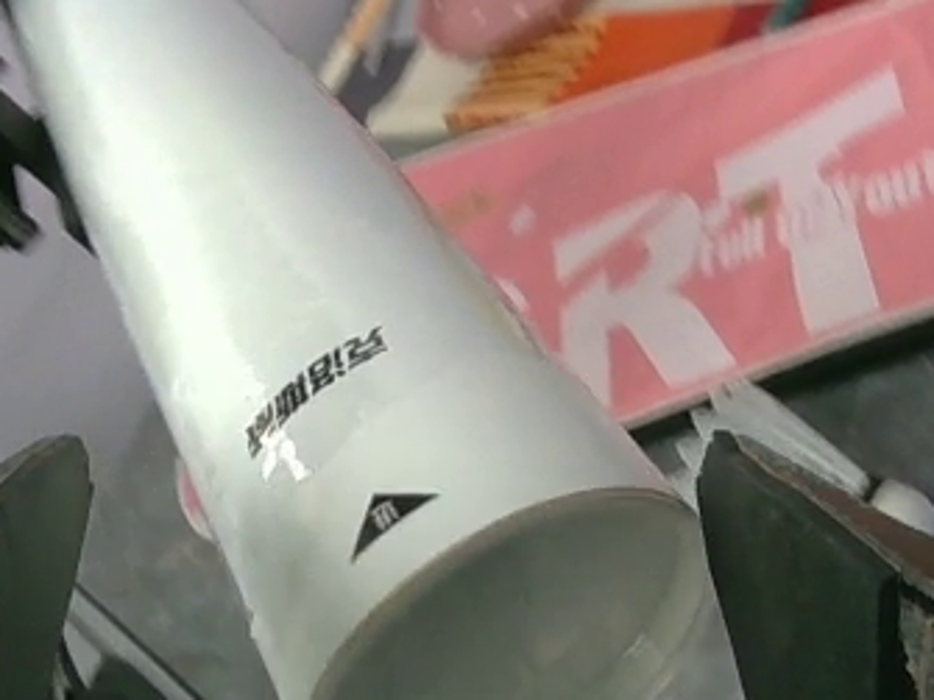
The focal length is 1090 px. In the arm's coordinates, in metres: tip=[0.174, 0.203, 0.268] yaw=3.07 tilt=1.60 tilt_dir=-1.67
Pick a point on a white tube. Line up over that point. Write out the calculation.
White tube: at (472, 573)
Where the gripper would land: (393, 461)
Error right in the picture ≈ 0.000 m
Error up in the picture ≈ -0.011 m
Picture right, in the arm's axes = (cos(yaw), sin(yaw)) = (cos(3.07), sin(3.07)) = (-0.997, 0.072)
Picture up, in the arm's axes = (-sin(yaw), cos(yaw)) = (-0.072, -0.997)
Move = error right × picture right + error up × picture up = 0.000 × (-0.997, 0.072) + (-0.011) × (-0.072, -0.997) = (0.001, 0.011) m
Goal = tip + move = (0.174, 0.203) + (0.001, 0.011) = (0.175, 0.214) m
Length of the move = √(0.001² + 0.011²) = 0.011 m
Lined up to begin with (within 0.02 m)? 0.011 < 0.02, so yes
